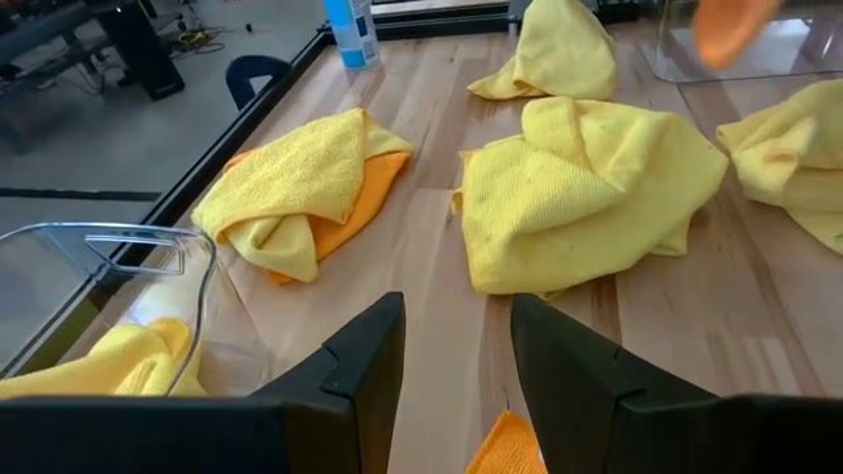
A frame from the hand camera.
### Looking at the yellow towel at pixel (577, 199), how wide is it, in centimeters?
roughly 19.4 centimeters

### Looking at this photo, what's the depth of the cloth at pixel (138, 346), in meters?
roughly 0.277 meters

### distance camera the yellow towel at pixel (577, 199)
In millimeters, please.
roughly 264 millimeters

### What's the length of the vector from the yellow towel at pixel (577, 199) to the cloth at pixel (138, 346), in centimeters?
roughly 29.8 centimeters

